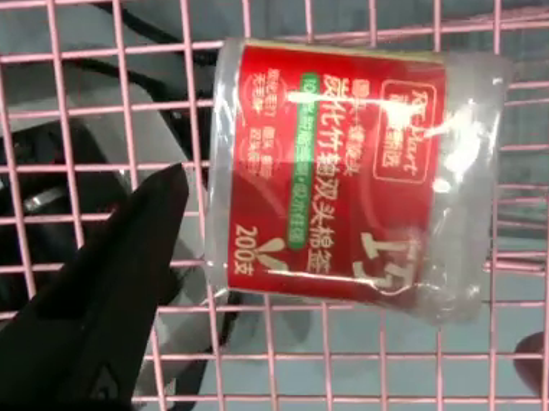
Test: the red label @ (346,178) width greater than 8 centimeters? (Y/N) N
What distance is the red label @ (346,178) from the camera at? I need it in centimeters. 14.1 centimeters
